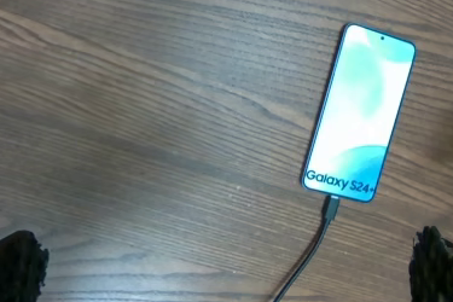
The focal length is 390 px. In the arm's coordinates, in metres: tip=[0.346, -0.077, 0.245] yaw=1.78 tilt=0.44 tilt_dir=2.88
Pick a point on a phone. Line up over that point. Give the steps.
Phone: pixel (375, 56)
Where the gripper would land: (172, 134)
Gap right in the image ≈ 0.185 m
Gap up in the image ≈ 0.071 m
Image right, in the arm's axes = (cos(yaw), sin(yaw)) = (cos(1.78), sin(1.78)) = (-0.208, 0.978)
Image up, in the arm's axes = (-sin(yaw), cos(yaw)) = (-0.978, -0.208)
Move = gap right * image right + gap up * image up = 0.185 * (-0.208, 0.978) + 0.071 * (-0.978, -0.208) = (-0.108, 0.166) m
New position = tip + move = (0.346, -0.077) + (-0.108, 0.166) = (0.238, 0.089) m
Distance to move = sqrt((-0.108)^2 + 0.166^2) = 0.198 m
Already lined up (within 0.02 m)? 0.198 >= 0.02, so no
